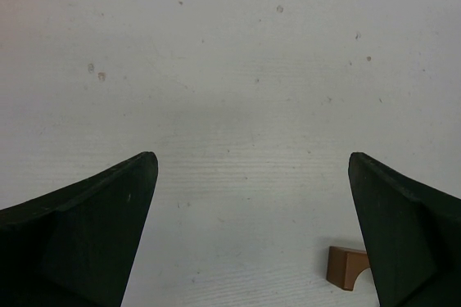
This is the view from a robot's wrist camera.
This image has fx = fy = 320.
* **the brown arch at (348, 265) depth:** 0.256 meters
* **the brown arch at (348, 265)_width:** 0.031 meters
